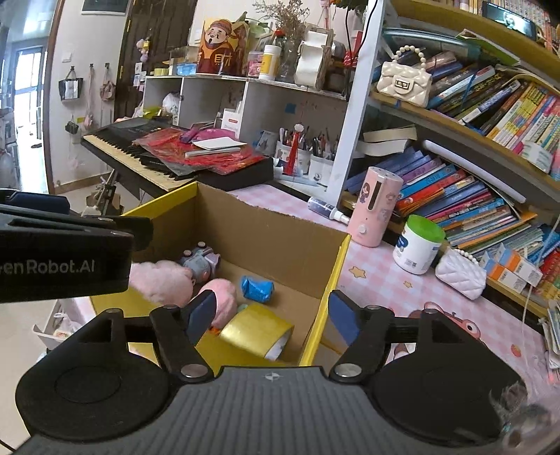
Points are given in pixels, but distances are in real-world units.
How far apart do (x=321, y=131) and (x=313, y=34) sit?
0.457m

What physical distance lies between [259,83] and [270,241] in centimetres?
71.6

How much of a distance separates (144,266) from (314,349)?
0.207 m

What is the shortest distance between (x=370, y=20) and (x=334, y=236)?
55.3 cm

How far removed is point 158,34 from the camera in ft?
4.586

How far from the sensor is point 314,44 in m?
0.515

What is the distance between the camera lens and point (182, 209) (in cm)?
37.7

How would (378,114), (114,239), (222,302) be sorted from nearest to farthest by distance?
(114,239) → (222,302) → (378,114)

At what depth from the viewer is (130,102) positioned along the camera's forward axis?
1.866 meters

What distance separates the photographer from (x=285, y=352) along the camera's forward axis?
11.57 inches

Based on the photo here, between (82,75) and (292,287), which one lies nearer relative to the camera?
(292,287)

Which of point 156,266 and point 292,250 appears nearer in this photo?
point 156,266

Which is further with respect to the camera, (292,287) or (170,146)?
(170,146)

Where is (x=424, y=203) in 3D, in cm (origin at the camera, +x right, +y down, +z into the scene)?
(40.7, -7.6, 60.2)

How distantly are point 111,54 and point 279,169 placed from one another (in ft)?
7.635

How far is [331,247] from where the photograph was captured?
0.346 meters

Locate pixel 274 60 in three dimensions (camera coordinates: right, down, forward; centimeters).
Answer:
(1.4, -57.2, 73.7)

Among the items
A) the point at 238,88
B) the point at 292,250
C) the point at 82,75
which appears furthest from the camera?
the point at 82,75

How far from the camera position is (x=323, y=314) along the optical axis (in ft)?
0.660

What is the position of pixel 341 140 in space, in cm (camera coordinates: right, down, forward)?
(17.8, -23.1, 61.3)

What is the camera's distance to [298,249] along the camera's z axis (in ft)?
1.200

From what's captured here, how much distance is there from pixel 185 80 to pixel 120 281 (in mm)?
1192

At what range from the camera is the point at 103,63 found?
1715 mm
